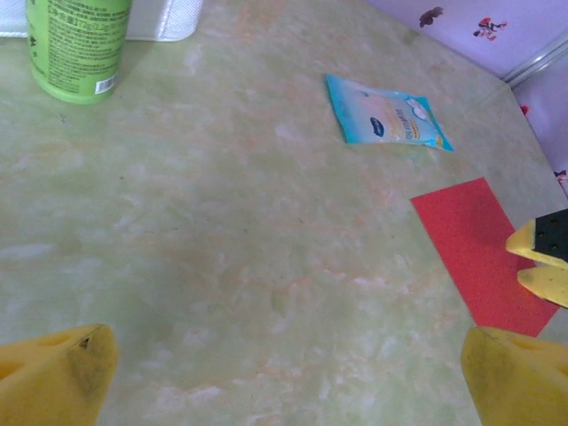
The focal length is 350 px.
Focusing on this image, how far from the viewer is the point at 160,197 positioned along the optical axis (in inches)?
9.15

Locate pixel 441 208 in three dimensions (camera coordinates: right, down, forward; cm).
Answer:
(18.5, -0.5, 40.8)

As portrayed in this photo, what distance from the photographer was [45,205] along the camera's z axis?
19.5cm

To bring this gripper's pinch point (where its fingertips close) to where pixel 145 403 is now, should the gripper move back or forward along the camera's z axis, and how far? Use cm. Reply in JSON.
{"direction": "forward", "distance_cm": 8.5}

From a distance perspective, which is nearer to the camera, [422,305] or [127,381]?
[127,381]

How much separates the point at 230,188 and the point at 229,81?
4.40 inches

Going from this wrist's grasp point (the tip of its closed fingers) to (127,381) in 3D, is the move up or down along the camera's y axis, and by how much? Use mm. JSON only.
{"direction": "down", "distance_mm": 58}

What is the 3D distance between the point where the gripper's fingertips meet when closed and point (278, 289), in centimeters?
15.6

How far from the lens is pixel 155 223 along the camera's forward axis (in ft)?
0.73

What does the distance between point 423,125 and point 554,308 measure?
293 millimetres

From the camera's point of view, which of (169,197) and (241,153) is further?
(241,153)

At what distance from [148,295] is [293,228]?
0.398 ft

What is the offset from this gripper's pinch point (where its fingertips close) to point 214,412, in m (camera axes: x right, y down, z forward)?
(-0.040, 0.083, 0.100)

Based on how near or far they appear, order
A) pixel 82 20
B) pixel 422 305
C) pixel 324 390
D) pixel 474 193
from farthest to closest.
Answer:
pixel 474 193
pixel 422 305
pixel 324 390
pixel 82 20

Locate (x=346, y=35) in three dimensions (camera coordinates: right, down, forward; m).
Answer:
(0.084, -0.238, 0.466)

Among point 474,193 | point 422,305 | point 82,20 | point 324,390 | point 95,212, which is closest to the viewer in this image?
point 82,20

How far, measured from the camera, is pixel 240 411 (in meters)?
0.20

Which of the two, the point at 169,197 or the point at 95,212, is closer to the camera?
the point at 95,212

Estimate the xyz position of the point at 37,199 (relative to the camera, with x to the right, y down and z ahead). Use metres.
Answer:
(-0.138, -0.008, 0.194)

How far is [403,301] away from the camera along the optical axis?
12.19 inches

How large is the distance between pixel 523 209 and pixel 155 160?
536 mm

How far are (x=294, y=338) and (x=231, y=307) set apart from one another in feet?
0.16

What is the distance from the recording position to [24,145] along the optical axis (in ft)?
0.66

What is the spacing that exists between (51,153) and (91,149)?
0.073 ft

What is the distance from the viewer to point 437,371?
0.29 m

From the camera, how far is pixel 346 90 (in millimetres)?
395

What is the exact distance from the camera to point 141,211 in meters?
0.22
